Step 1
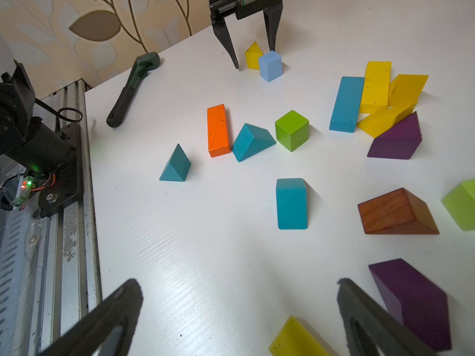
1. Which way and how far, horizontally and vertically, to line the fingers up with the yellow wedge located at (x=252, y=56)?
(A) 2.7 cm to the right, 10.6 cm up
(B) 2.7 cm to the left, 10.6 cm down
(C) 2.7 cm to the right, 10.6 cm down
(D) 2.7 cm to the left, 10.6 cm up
A
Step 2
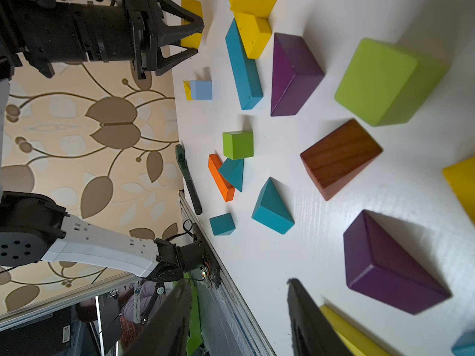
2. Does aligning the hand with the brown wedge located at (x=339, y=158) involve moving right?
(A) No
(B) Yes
B
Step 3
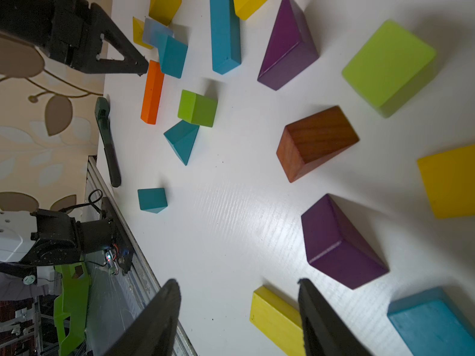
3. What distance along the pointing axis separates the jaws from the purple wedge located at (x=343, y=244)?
2.6 cm
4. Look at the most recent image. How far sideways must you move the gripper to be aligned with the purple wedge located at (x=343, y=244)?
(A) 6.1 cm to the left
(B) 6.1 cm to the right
B
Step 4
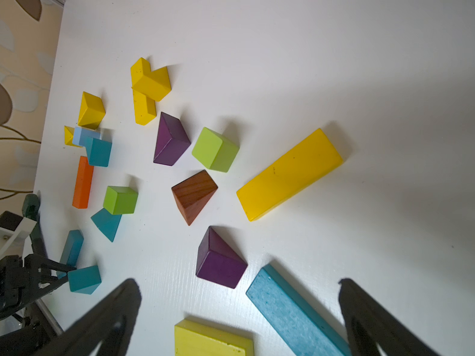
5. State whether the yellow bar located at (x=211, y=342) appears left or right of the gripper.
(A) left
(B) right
A
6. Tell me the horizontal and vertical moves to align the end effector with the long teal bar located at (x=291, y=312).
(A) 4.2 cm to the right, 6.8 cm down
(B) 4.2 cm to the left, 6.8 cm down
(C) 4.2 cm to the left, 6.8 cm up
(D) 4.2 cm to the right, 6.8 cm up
A
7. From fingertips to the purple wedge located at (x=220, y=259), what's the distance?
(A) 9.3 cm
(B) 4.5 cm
A
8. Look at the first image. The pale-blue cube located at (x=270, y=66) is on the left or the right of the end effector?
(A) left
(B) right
B
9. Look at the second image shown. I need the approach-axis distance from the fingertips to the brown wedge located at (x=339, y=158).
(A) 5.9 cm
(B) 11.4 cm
A
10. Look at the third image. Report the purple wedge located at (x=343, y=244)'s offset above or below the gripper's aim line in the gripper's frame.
0.4 cm up
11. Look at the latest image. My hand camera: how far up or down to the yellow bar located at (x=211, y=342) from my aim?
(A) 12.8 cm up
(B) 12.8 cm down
B
